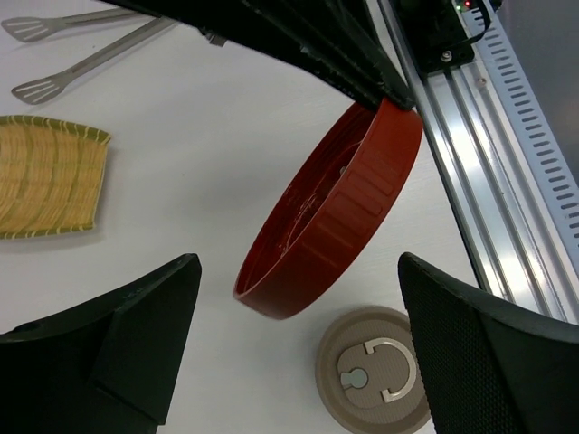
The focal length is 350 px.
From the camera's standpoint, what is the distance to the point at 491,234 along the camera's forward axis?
1.285ft

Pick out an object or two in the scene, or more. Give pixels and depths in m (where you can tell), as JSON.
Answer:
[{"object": "yellow woven tray", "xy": [46, 176], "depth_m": 0.471}, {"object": "ring handle", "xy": [412, 366]}, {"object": "lid", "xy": [336, 212], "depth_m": 0.110}]

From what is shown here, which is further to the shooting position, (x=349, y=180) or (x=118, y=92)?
(x=118, y=92)

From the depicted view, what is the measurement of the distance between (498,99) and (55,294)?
1.963 ft

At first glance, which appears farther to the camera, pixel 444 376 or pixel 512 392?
pixel 444 376

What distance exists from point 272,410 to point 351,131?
328mm

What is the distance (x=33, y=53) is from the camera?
1.741ft

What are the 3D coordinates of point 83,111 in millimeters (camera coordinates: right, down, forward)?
(-299, -150, 497)

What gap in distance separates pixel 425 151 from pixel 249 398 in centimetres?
34.9

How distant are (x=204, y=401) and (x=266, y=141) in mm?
315

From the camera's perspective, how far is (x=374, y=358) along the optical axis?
0.32 meters

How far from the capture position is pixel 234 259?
1.386 feet

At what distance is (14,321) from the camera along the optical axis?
440mm

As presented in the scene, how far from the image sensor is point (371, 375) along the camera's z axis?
32.0 centimetres

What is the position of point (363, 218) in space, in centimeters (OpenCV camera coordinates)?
(2.2, 0.0, 11.1)

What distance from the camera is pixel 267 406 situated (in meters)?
0.38

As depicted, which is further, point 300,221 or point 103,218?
point 103,218

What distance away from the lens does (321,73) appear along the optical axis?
122mm
